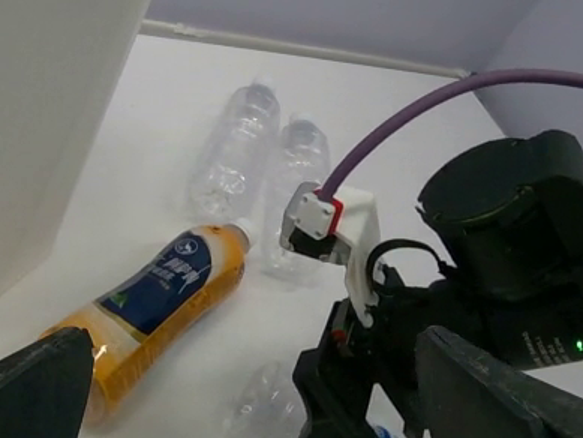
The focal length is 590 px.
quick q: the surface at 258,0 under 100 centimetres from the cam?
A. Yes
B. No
A
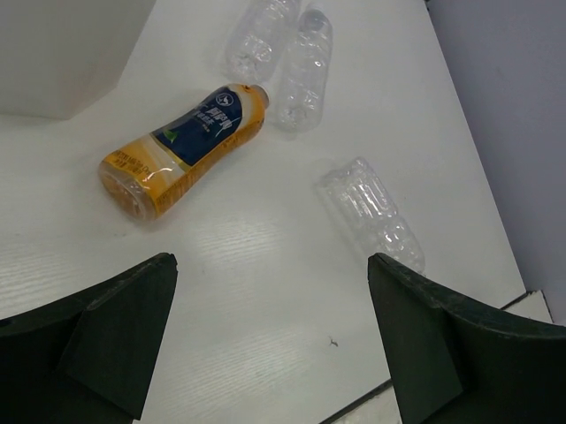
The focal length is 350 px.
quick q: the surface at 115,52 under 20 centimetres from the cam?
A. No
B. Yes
A
